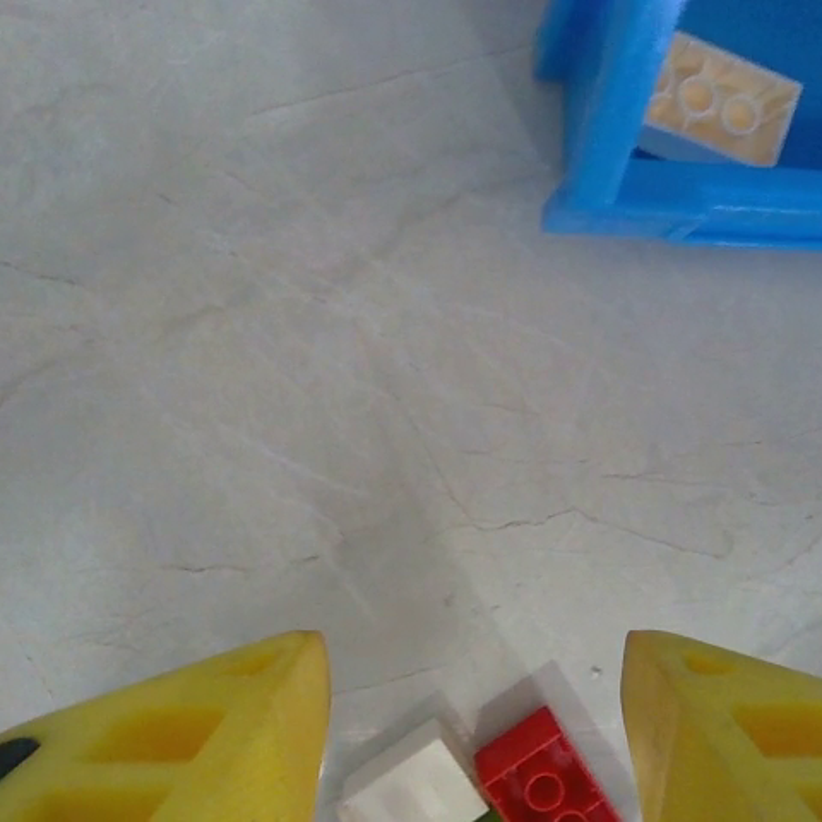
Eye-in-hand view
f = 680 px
**Question:** To widen the gap between the small red brick near (545, 774) and the flat cream brick near (723, 101) by moving only the flat cream brick near (723, 101), should it be shoved right or left in the image?
**Answer:** right

**Question:** If the gripper swept sideways toward the flat cream brick near (723, 101), which of its sides, left or right, would the gripper reach last, as seen from the camera?
**Answer:** right

